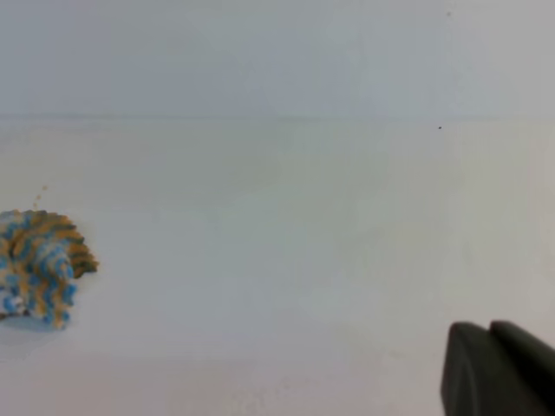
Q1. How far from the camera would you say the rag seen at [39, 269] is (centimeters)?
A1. roughly 33.5 cm

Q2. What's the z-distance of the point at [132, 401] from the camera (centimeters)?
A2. roughly 27.5 cm

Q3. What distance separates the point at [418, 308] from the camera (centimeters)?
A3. roughly 33.1 cm

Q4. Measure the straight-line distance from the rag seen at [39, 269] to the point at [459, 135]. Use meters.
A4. roughly 0.404 m

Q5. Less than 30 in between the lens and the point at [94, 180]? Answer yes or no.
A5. yes

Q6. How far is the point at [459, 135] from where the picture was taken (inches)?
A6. roughly 20.9 in

